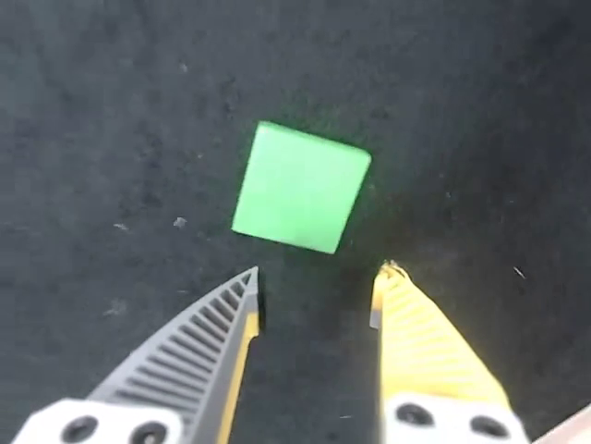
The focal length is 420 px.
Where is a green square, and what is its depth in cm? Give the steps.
Position in the image: (302, 188)
Edges: (244, 174), (353, 204)
Apparent size = sqrt((353 - 244)**2 + (204 - 174)**2) = 113 px
Real size ~ 3.5 cm
Depth = focal length * real size / apparent size = 420 * 3.5 / 113 = 13.0 cm
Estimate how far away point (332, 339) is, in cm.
16.5
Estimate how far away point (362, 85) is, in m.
0.126
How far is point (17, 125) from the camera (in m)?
0.129
